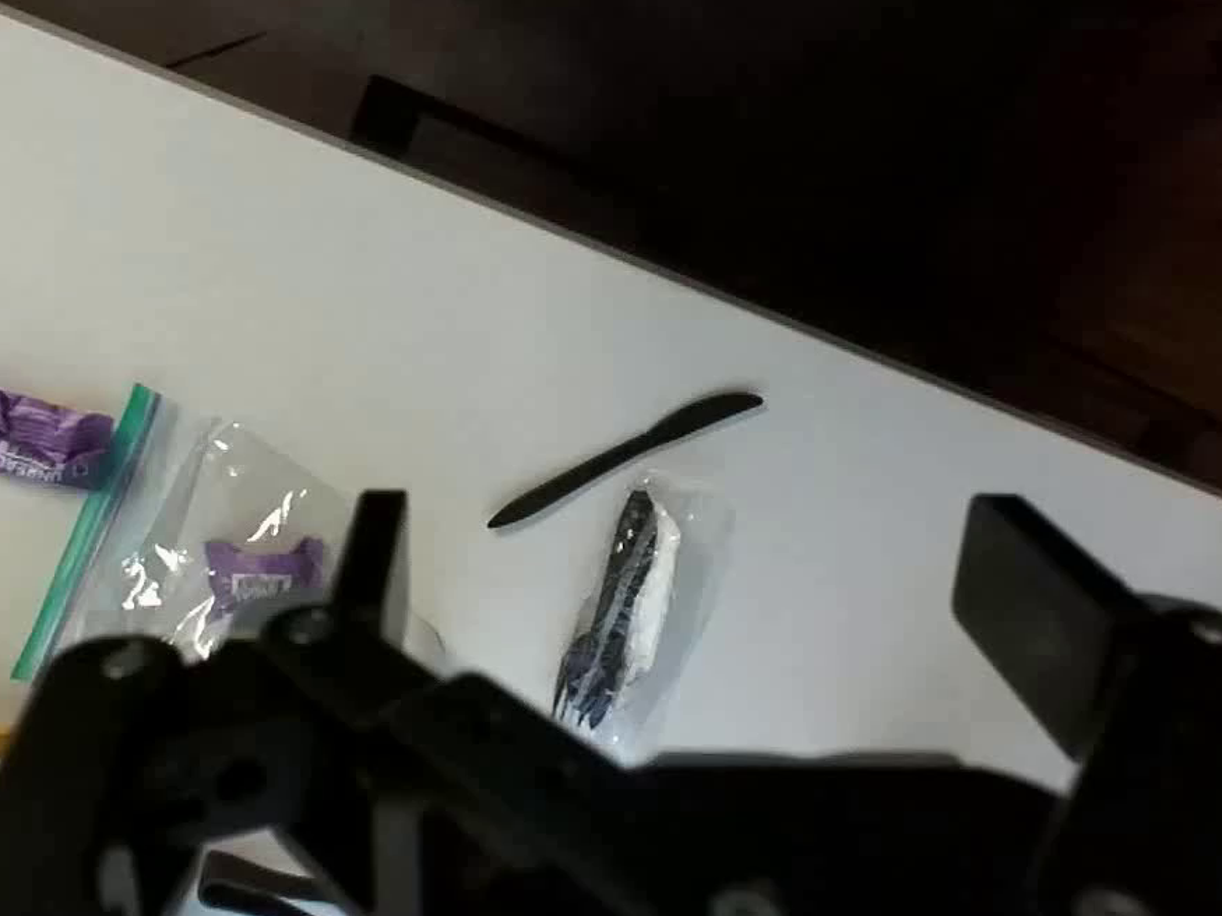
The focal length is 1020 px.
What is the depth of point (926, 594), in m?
0.620
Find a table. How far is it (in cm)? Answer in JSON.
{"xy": [214, 268], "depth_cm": 50.0}
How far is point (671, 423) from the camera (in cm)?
55.4
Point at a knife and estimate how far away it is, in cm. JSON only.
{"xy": [626, 453], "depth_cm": 55.7}
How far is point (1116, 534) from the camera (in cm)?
61.7
